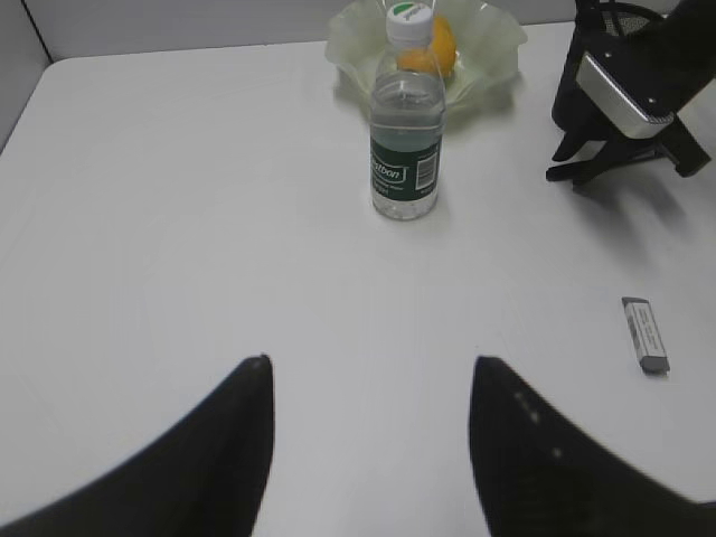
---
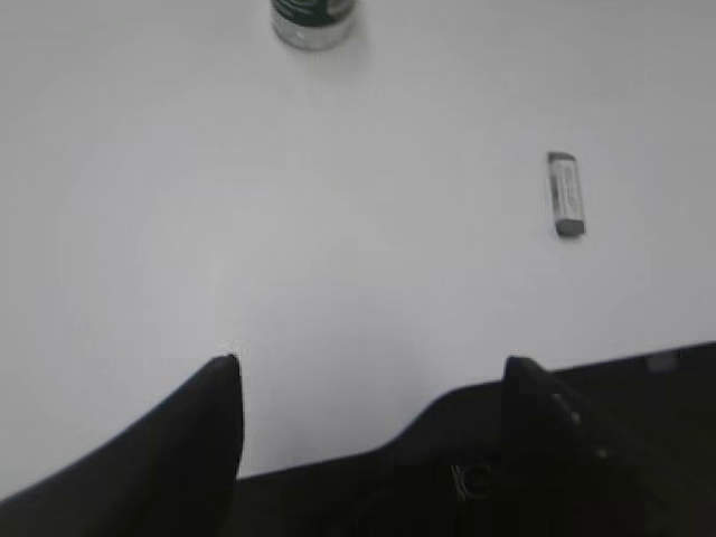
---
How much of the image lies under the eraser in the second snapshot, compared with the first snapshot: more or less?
more
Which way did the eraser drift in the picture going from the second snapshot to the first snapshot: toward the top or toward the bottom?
toward the bottom
